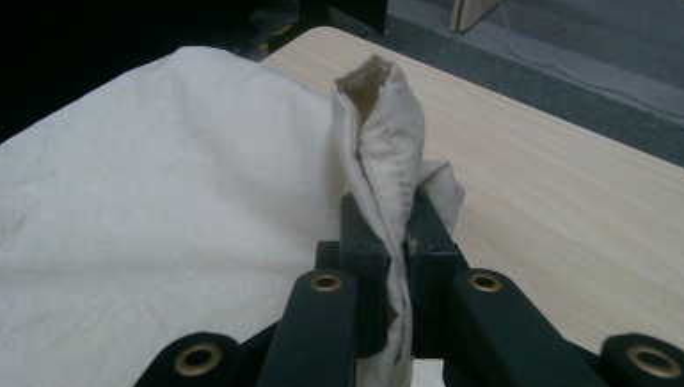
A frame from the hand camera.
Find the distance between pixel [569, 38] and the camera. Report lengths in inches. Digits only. 63.5
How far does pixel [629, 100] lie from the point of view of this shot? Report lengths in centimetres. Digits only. 137.2
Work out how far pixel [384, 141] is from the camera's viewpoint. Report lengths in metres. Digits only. 0.092
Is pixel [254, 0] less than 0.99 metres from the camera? No.
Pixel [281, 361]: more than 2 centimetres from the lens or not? Yes.
